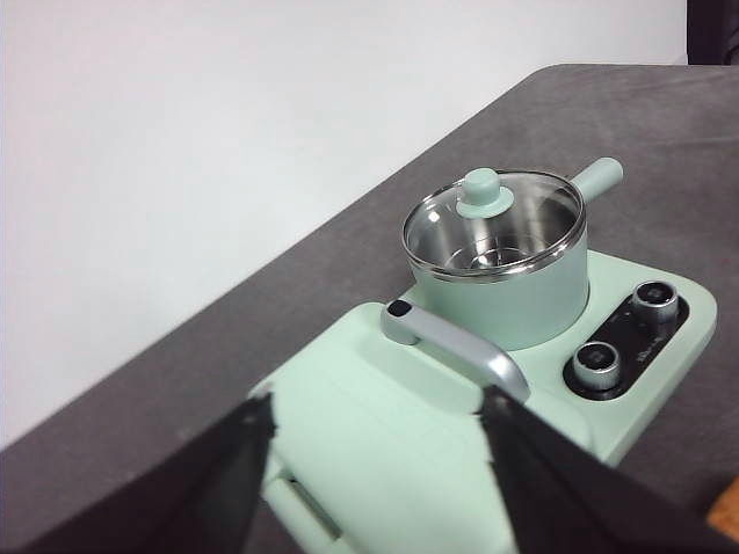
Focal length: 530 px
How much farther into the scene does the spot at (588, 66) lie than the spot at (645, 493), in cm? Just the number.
92.6
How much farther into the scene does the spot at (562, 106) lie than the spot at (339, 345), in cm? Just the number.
42.9
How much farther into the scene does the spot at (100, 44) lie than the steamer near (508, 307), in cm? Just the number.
16.7
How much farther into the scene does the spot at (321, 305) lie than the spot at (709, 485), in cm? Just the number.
31.1
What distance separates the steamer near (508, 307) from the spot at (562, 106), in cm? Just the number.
62.6
